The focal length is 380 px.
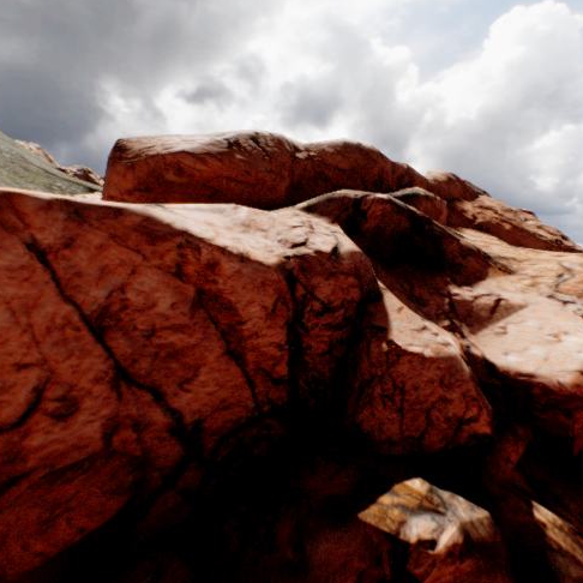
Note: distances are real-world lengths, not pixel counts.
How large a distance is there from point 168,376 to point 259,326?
355 cm

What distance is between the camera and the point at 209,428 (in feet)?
47.6

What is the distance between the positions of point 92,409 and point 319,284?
30.0 feet

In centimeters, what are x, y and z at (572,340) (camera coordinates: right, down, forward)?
(1167, 196, 1552)

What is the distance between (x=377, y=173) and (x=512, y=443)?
738 inches

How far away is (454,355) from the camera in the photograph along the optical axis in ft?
47.1

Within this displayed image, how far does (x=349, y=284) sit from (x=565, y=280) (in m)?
13.0

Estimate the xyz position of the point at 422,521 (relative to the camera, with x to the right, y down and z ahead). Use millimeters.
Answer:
(3674, 6314, 10982)

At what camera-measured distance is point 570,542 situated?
11979mm

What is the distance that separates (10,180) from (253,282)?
59.7 meters

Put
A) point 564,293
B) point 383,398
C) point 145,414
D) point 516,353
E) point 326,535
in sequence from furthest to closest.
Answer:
point 564,293
point 516,353
point 383,398
point 145,414
point 326,535

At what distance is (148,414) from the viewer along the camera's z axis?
13.4 meters

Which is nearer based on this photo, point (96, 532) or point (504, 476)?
point (96, 532)

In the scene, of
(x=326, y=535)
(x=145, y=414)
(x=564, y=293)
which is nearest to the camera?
(x=326, y=535)

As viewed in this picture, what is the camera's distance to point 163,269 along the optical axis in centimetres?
1372

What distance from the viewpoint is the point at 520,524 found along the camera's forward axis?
12.1 m

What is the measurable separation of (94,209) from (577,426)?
19278 mm

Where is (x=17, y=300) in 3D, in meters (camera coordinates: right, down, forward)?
(-7.50, 0.19, 10.97)

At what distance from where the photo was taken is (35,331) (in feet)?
36.8

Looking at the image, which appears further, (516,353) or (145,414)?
(516,353)

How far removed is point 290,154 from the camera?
25.7 m

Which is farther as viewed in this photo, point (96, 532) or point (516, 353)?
point (516, 353)

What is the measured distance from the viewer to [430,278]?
64.2 feet
